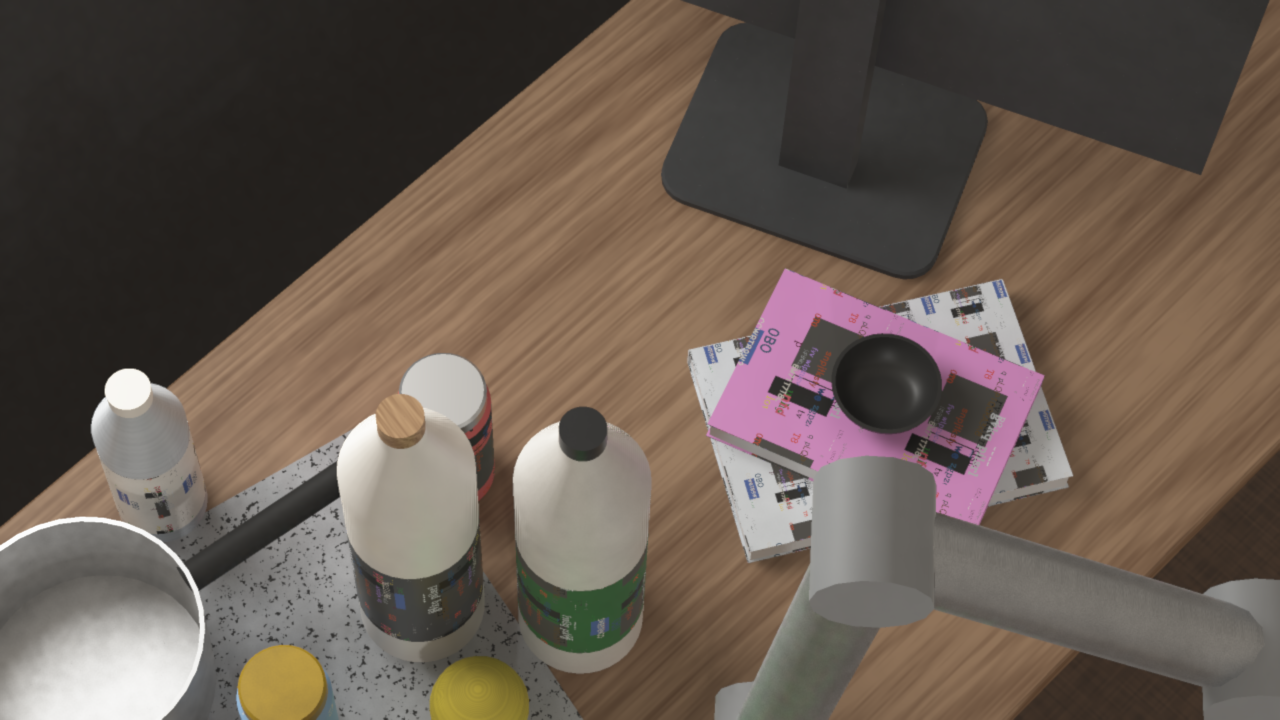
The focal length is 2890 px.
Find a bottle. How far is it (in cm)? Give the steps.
Pixel: (581, 541)
Edge pixels: (515, 539), (647, 539)
Apparent span = 647 - 515 = 132 px
Physical span ≈ 8.5 cm
Depth = focal length * physical span / apparent span = 2890 * 8.5 / 132 = 186.1 cm
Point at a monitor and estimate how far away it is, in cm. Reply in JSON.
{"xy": [923, 134], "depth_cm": 221.7}
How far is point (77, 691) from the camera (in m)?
2.01
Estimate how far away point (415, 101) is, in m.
2.58
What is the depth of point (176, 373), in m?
2.58
